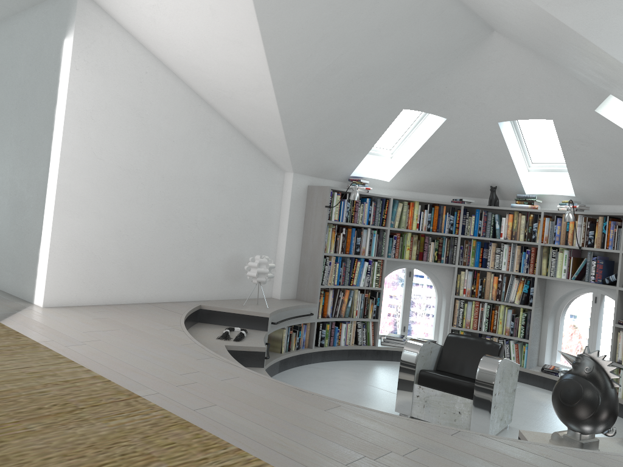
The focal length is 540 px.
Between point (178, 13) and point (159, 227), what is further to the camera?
point (159, 227)

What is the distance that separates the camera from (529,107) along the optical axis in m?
5.56

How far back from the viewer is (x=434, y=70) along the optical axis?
5290mm

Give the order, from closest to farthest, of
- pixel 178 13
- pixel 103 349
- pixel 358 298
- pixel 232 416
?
pixel 232 416 < pixel 103 349 < pixel 178 13 < pixel 358 298

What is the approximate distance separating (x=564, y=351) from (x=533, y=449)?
2573cm

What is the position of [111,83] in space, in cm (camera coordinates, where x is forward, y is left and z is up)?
(464, 173, 116)

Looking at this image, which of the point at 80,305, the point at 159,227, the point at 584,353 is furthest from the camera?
the point at 159,227

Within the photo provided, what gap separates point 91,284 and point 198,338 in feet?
3.39

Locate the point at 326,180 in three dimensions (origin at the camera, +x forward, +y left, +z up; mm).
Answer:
(6658, -184, 457)

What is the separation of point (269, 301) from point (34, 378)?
5792 millimetres

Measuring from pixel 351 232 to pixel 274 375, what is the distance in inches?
76.9

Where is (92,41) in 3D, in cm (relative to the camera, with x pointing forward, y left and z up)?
(449, 183, 147)

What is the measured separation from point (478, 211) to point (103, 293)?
4470 millimetres

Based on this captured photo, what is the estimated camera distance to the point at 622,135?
198 inches

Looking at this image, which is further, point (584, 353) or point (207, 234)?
point (207, 234)

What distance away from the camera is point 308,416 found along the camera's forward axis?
250cm

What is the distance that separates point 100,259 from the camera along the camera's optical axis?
15.3ft

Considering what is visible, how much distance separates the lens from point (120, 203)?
479 cm

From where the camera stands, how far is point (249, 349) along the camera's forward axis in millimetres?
4493

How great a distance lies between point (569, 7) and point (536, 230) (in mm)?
3996

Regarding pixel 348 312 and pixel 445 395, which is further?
pixel 348 312

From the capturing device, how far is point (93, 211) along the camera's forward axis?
4603 mm

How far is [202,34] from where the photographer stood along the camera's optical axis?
171 inches
